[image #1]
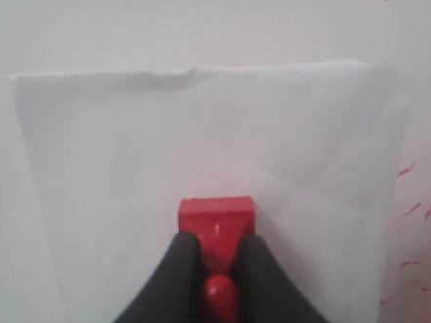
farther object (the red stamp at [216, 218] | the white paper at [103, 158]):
the white paper
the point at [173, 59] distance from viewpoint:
6.6 inches
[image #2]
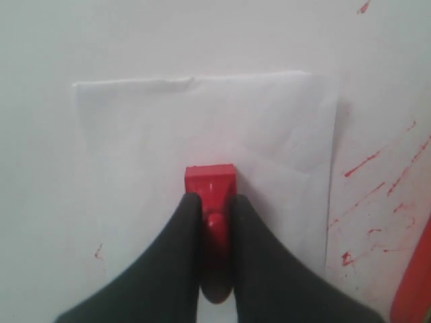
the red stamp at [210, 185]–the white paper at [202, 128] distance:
0.8 inches
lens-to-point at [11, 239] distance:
5.1 inches
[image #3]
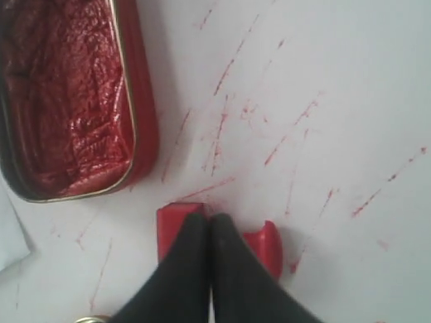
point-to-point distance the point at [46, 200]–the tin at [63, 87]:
2.3 inches
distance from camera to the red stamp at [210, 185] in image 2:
4.7 inches
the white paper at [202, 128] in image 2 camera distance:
4.8 inches
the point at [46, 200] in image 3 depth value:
7.7 inches
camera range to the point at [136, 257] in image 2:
5.3 inches
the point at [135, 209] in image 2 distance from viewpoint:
5.1 inches
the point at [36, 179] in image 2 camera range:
4.9 inches
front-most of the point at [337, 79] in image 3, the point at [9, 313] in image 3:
the point at [337, 79] in image 3
